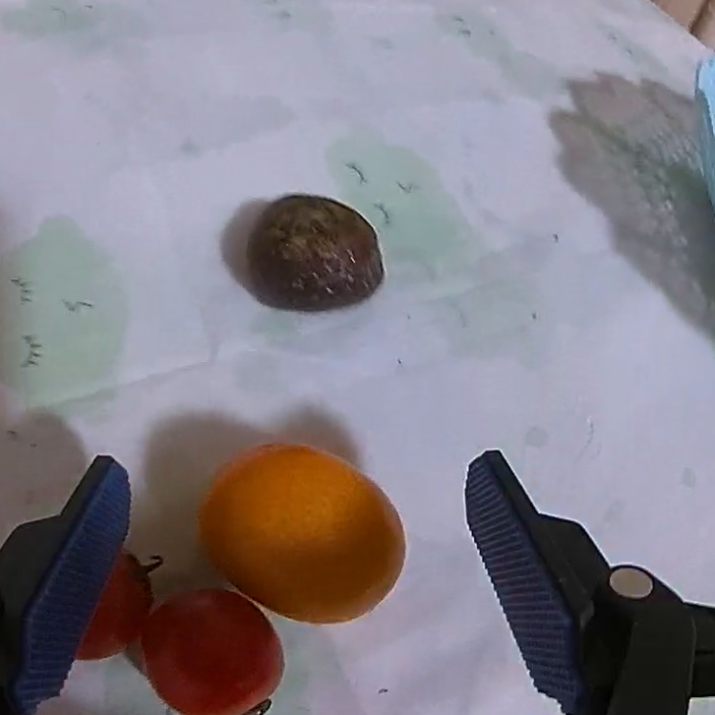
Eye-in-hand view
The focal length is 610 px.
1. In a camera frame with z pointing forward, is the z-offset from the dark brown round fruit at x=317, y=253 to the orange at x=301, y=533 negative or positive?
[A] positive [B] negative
[B] negative
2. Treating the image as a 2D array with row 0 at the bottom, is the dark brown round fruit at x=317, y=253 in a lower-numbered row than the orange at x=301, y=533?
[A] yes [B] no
[B] no
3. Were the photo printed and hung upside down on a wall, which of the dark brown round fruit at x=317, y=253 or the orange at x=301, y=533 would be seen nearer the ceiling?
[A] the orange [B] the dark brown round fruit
[A] the orange
